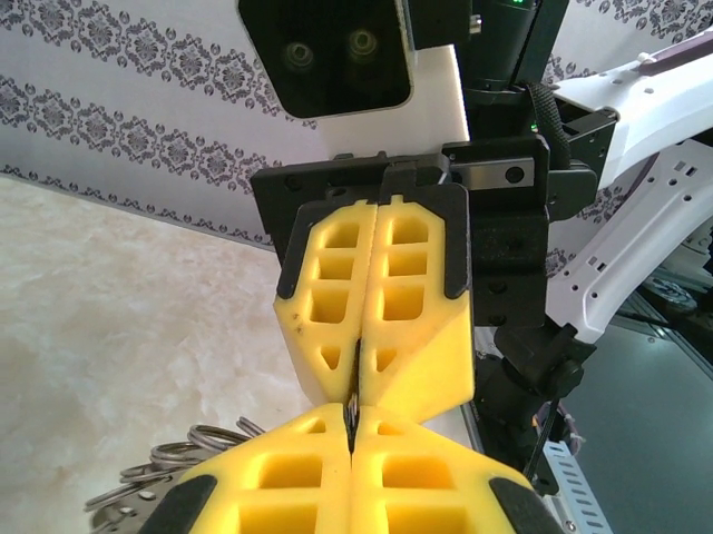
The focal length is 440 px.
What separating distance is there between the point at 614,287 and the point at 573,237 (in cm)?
37.2

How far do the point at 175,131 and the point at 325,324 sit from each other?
63.4 cm

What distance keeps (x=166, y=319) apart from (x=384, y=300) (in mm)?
417

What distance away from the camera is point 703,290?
1.276 meters

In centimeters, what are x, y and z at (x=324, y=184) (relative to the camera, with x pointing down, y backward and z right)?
(-3.0, -15.3, -0.8)

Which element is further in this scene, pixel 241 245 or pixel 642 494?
pixel 241 245

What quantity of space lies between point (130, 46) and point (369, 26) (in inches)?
23.90

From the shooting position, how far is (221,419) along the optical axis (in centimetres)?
39.1

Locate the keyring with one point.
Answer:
[166,472]

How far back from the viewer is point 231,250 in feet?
2.042

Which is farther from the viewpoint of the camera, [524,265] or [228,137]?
[228,137]

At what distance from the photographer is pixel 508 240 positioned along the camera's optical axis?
15.3 centimetres

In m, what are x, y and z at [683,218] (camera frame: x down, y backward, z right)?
(-0.045, -0.370, 0.286)

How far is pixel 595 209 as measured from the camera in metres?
0.715

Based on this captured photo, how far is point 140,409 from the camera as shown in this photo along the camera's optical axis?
0.373m

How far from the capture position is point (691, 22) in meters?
0.589

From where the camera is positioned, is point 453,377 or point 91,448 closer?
point 453,377

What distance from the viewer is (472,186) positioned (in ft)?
0.494
